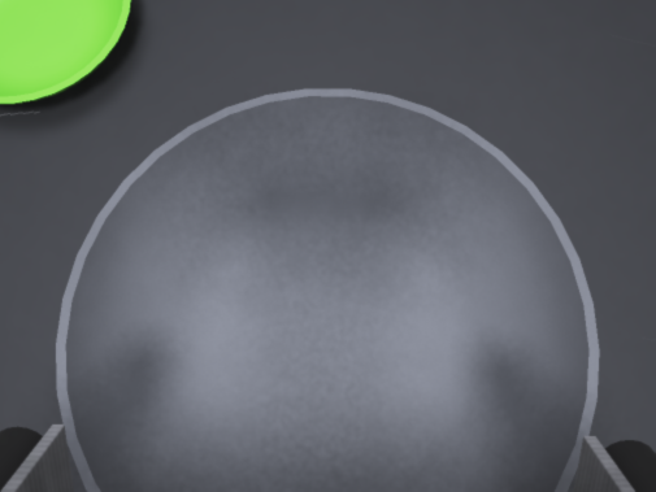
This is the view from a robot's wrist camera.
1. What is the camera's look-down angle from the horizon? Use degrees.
About 74°
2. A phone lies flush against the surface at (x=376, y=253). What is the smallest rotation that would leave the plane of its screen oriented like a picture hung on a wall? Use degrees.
About 88°
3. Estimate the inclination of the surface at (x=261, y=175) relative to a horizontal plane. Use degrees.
About 43°
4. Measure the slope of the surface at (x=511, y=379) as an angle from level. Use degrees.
About 42°
